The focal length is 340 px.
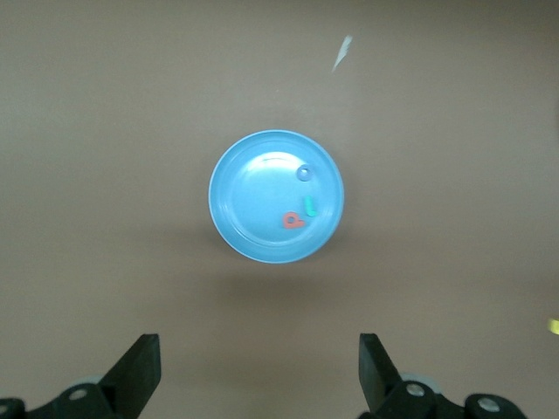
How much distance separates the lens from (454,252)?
53.6 cm

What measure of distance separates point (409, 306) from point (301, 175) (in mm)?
276

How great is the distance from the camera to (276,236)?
0.523 m

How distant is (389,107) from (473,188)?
183 millimetres

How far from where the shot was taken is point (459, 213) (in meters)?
0.528

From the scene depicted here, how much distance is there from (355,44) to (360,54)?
16 mm

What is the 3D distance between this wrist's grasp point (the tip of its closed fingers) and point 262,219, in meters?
0.360

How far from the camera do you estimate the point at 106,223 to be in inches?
20.54

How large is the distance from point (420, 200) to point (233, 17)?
391 millimetres

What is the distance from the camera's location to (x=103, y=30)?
1.592ft

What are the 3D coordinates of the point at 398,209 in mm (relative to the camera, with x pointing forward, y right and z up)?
(526, 181, 7)

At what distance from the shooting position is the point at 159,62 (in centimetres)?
49.2

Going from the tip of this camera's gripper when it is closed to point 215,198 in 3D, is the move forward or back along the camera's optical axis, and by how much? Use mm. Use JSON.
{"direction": "forward", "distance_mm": 338}

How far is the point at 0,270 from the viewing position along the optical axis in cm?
52.9

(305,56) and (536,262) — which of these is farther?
(536,262)

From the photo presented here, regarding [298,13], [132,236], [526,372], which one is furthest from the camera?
[526,372]

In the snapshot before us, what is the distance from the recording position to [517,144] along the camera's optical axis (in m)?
0.516

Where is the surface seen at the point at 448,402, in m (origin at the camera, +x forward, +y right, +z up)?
(0.107, 0.053, -0.060)

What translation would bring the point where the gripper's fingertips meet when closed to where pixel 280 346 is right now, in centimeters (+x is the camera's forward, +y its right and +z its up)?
(38.6, 0.8, -15.6)

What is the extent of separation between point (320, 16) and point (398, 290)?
0.434 m

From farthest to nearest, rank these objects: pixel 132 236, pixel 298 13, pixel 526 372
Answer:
1. pixel 526 372
2. pixel 132 236
3. pixel 298 13

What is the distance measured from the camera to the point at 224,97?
1.642 feet

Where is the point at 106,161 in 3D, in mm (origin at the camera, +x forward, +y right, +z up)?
(510, -267, 78)

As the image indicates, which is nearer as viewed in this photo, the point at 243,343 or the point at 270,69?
the point at 270,69

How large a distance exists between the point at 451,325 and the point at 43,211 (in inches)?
26.51

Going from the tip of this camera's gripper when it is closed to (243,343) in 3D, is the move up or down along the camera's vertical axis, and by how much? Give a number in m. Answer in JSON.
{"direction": "down", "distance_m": 0.149}
